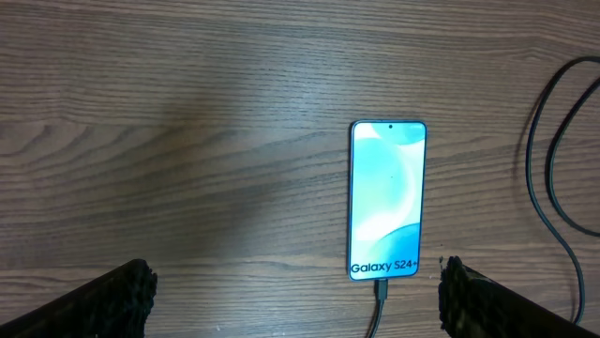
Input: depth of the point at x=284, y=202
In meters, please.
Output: That's 0.287 m.
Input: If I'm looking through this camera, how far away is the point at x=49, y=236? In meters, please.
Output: It's 0.256 m away.
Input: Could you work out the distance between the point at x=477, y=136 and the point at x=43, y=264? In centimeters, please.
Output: That's roughly 42.2 cm.
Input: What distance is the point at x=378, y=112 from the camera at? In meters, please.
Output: That's 0.290 m.
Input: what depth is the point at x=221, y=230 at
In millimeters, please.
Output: Roughly 281 mm from the viewpoint.
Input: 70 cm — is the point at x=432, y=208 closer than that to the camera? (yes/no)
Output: Yes
